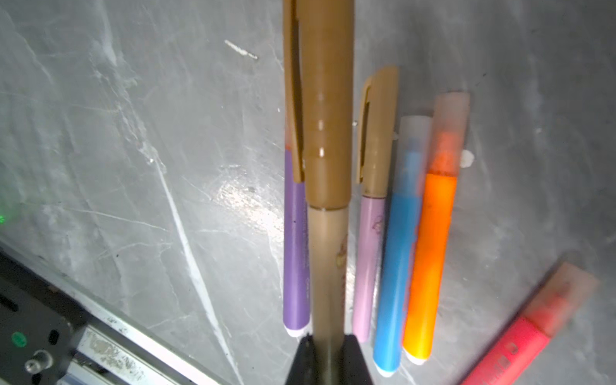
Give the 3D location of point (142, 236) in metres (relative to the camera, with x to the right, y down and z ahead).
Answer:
(-0.101, 0.026, 0.167)

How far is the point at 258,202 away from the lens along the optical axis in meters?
0.15

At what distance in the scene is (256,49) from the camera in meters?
0.14

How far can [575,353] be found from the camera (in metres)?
0.14

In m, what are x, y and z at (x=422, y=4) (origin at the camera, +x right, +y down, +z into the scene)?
(0.055, -0.084, 0.123)

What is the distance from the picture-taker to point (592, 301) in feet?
0.42

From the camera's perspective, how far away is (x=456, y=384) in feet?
0.49

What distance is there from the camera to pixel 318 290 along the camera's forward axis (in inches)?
3.04

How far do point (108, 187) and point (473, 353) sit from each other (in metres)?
0.23

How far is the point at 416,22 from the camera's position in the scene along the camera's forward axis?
0.12 meters

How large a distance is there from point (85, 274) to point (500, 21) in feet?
0.89

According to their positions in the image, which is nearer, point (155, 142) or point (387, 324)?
point (387, 324)

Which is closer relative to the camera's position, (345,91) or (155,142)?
(345,91)

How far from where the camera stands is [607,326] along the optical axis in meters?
0.13

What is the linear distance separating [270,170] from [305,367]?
0.314 ft

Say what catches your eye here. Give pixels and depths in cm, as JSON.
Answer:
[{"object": "gold pen", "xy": [330, 258], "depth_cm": 7.3}, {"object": "red pen", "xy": [501, 358], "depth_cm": 13.2}]

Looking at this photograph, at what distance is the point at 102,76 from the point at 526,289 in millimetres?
259

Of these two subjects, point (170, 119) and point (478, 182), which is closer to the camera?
point (478, 182)
